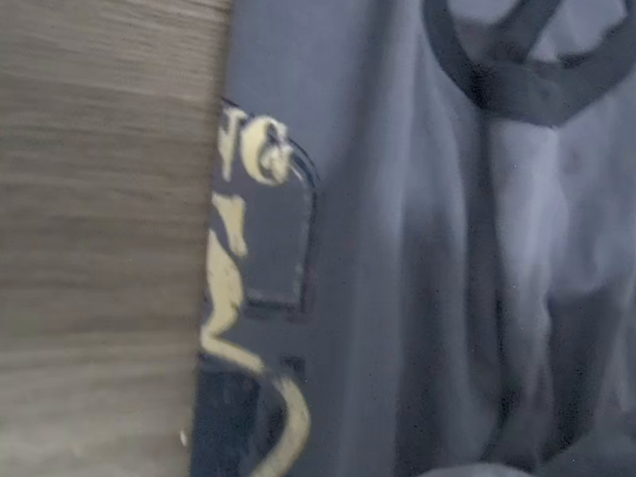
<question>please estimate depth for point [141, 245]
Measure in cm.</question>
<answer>Estimated at 16.3cm.</answer>
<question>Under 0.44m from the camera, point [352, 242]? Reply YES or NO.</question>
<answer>YES</answer>
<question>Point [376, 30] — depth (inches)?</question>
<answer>That's 7.6in.</answer>
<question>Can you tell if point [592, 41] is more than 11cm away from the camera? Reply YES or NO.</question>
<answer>YES</answer>
